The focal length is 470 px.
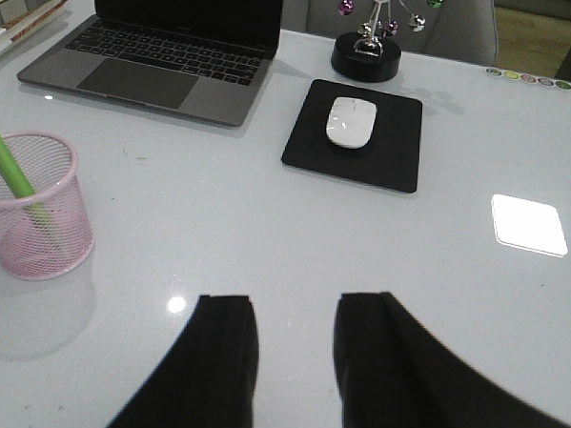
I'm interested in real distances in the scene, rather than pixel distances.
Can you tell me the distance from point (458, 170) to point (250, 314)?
0.533 meters

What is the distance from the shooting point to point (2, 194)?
0.413 metres

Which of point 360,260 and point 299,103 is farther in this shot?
point 299,103

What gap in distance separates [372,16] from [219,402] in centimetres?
70.3

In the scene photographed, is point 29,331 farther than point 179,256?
No

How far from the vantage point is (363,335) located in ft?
0.325

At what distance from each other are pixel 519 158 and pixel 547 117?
129 millimetres

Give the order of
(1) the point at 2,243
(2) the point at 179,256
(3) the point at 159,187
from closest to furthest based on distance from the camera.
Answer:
(1) the point at 2,243, (2) the point at 179,256, (3) the point at 159,187

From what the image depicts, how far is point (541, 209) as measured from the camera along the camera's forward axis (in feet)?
1.803

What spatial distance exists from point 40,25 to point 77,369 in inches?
22.85

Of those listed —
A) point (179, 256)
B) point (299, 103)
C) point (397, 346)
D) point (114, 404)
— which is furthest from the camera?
point (299, 103)

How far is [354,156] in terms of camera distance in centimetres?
57.9

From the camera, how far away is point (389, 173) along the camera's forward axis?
1.852 feet

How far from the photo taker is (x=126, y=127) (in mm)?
576

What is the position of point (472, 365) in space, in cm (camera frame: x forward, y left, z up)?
(40.2, -15.7, -12.8)

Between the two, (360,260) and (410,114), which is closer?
(360,260)

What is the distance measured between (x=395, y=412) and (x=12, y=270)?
41.8 centimetres

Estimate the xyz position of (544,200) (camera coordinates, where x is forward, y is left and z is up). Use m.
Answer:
(0.560, -0.306, 0.016)

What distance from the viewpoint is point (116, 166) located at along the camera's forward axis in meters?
0.528

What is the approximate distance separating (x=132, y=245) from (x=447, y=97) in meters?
0.504

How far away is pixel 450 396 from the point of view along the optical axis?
0.074 m

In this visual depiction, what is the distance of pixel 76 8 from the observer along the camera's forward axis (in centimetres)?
78.8

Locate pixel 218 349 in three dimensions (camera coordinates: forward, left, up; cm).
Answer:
(9.1, 1.3, -2.6)
